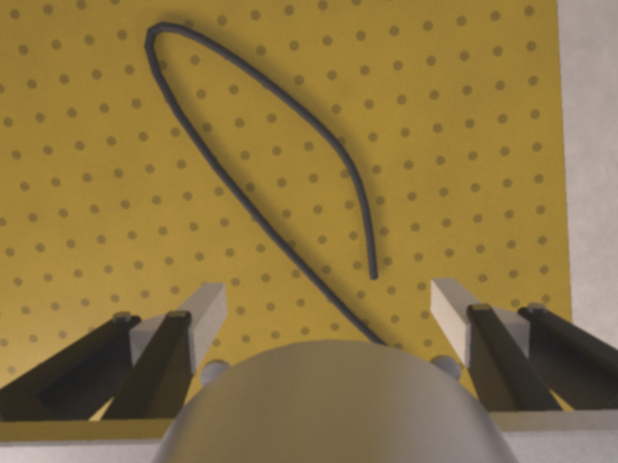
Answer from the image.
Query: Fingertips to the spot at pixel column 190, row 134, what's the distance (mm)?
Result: ~154 mm
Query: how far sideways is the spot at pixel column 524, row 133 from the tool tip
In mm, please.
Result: 119 mm right
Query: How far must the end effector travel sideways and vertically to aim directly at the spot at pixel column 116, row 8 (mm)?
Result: 121 mm left, 129 mm up
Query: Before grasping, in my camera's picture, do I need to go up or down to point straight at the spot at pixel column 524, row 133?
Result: up
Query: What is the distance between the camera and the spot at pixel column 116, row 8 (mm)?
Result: ~258 mm
